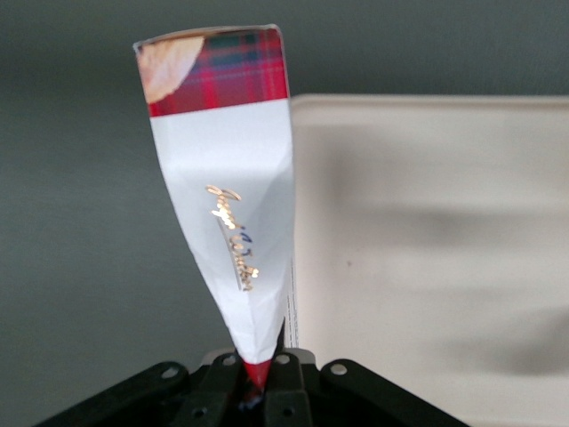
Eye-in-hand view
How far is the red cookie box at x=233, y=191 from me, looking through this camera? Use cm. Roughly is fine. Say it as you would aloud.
Ten centimetres.
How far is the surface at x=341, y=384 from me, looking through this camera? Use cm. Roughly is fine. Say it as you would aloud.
Ten centimetres.
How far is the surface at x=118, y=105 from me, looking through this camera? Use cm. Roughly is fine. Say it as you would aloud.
Twenty-eight centimetres.
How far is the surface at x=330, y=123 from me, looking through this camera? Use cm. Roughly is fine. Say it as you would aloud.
Twenty-seven centimetres.
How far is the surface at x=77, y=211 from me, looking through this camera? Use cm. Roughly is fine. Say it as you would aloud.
Twenty-nine centimetres.
